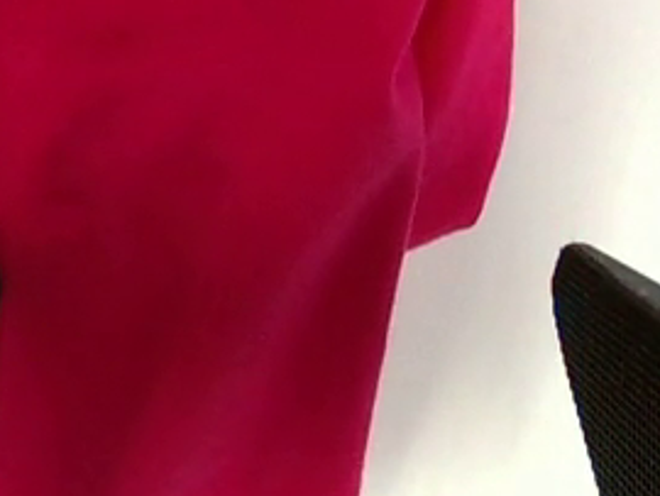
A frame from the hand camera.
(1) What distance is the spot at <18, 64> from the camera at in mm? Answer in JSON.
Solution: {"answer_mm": 149}
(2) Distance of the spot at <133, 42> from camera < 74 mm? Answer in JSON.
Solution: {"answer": false}
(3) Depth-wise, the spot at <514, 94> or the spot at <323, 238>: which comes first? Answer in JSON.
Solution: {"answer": "spot at <323, 238>"}
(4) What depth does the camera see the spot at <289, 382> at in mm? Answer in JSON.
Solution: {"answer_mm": 170}
